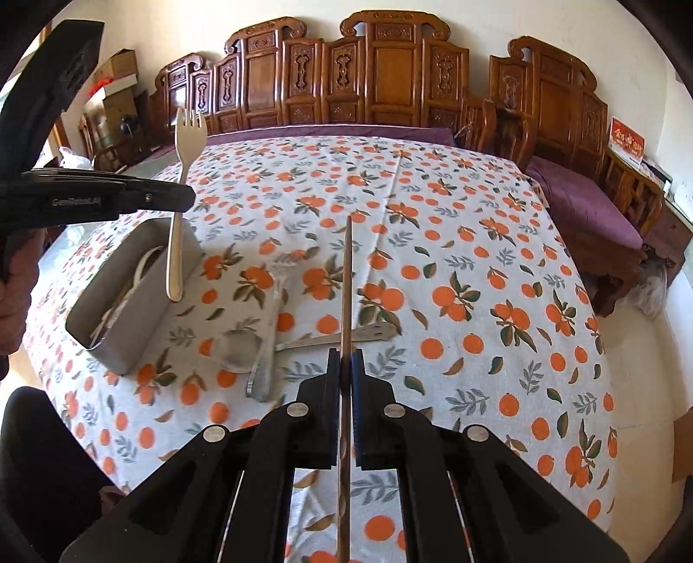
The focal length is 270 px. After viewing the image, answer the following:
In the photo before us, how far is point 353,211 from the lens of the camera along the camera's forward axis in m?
0.364

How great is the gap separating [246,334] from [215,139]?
56.77 inches

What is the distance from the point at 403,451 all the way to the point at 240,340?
208mm

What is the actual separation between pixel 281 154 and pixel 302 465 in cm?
62.5

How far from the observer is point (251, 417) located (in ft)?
0.615

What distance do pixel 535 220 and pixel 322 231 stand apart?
1.153 ft

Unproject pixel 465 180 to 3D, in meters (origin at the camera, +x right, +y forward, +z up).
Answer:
(0.226, 0.434, 0.210)

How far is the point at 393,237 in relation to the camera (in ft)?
1.057

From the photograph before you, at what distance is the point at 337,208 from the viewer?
14.69 inches

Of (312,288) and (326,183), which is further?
(326,183)

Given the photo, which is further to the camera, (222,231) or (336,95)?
(336,95)

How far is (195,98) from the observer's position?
1.172 metres

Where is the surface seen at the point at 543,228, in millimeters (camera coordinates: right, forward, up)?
(324, 338, 105)

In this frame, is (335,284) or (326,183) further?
(326,183)

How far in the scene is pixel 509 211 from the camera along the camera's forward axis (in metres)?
0.367

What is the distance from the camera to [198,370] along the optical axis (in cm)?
21.5

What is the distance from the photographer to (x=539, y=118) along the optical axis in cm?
79.8
